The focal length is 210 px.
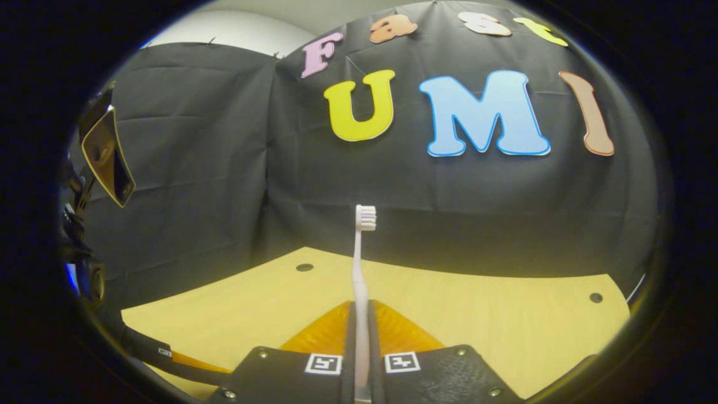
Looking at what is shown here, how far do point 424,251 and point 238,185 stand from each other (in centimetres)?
84.7

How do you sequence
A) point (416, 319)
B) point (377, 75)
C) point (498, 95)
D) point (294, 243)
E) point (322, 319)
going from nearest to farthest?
point (322, 319), point (416, 319), point (498, 95), point (377, 75), point (294, 243)

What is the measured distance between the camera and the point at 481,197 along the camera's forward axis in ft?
1.55

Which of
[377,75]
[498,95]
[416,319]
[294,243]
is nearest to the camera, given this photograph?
[416,319]

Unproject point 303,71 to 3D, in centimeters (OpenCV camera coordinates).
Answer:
(-28.7, -76.8, 81.1)

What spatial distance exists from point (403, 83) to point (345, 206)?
54.9cm

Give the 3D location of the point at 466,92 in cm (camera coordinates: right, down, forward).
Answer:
(30.9, -37.4, 44.9)

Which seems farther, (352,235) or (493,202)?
(352,235)

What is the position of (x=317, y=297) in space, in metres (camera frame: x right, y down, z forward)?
(-0.094, 0.237, 0.398)

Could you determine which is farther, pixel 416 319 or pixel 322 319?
pixel 416 319

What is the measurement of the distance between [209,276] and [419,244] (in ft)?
2.94

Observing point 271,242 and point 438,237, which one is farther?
point 271,242

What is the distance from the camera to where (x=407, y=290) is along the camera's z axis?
41.3 cm

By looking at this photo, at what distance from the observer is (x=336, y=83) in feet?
2.36

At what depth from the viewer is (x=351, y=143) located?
2.340ft

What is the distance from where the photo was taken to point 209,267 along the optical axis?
67.7 cm

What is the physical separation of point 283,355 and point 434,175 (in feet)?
1.90

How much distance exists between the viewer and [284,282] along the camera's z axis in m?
0.46

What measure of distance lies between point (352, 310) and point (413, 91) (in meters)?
0.69

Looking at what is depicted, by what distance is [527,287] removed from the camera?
0.32m

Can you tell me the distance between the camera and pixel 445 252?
1.793 ft

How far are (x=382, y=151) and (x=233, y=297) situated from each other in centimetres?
64.5

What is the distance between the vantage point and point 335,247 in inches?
31.08
